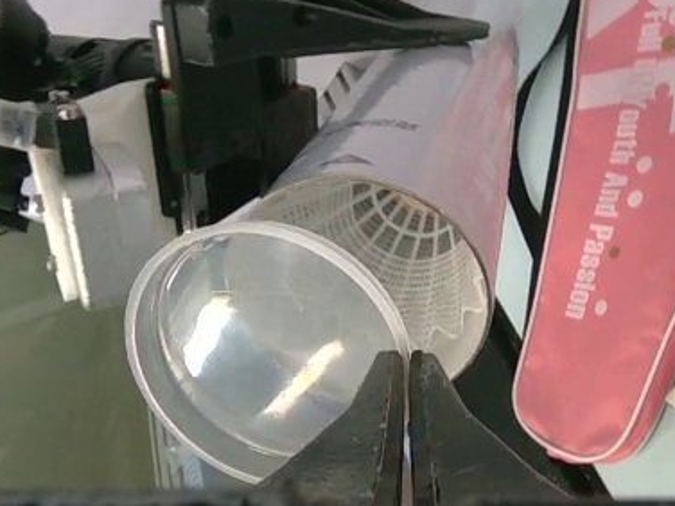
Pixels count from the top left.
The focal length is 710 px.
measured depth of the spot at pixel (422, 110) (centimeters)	21.8
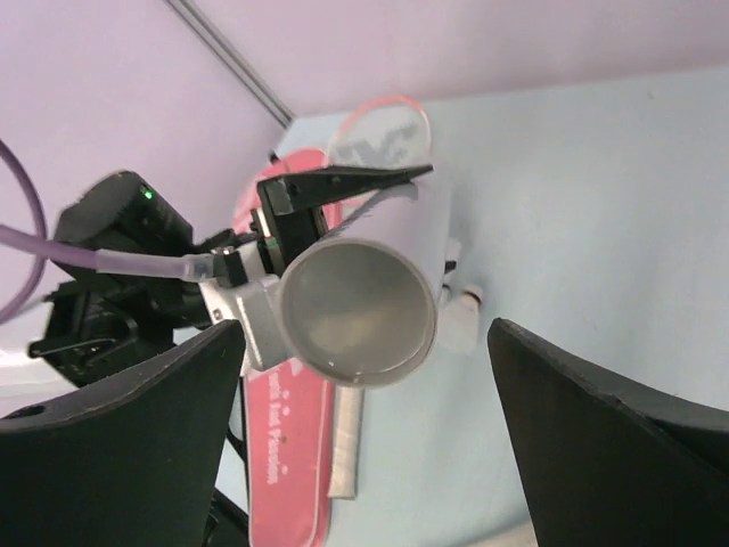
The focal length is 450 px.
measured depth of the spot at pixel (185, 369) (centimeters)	10.2
